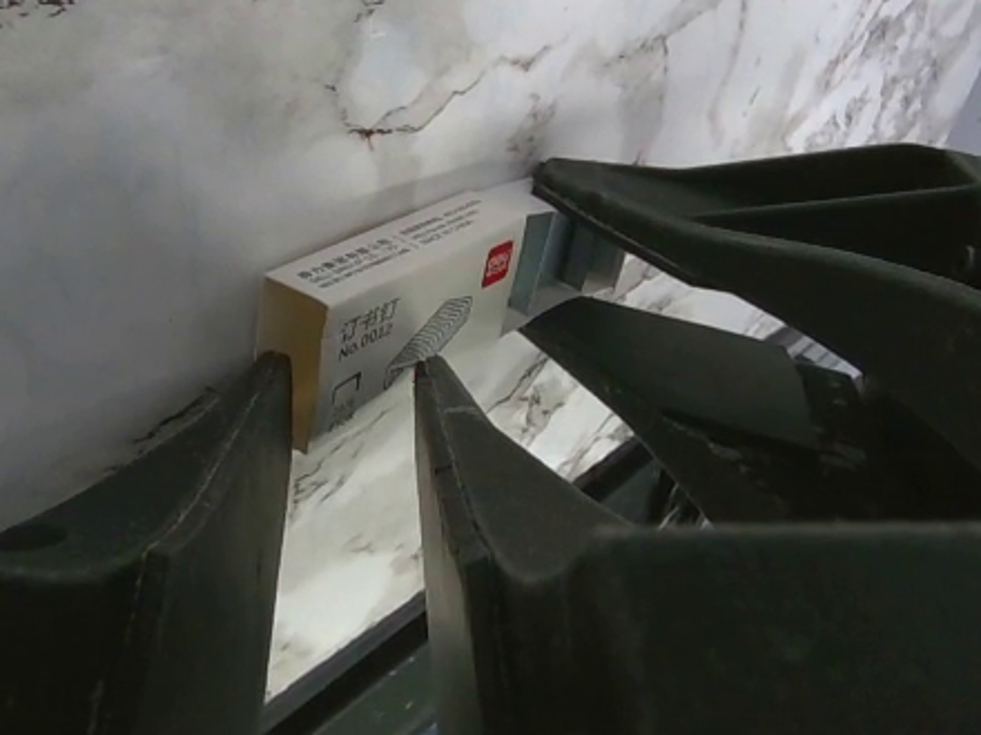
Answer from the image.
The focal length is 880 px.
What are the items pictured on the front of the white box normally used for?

Fastening papers together

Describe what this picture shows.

Dark gripper fingers surround a partly open white box of staples with Chinese text and a red logo, on a white surface with marble-like veining.

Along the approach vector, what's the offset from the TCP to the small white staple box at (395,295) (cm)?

0.9

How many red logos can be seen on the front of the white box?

One

